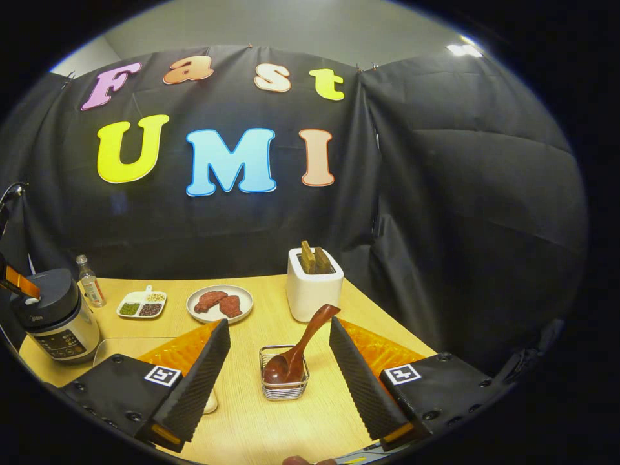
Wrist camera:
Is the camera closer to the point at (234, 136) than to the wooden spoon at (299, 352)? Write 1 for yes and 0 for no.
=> 0
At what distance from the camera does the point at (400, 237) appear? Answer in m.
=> 0.911
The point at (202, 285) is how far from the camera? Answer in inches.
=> 24.9
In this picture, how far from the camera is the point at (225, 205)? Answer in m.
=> 0.744
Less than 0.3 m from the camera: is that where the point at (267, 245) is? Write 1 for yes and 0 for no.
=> 0
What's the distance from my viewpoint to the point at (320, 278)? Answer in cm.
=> 46.8
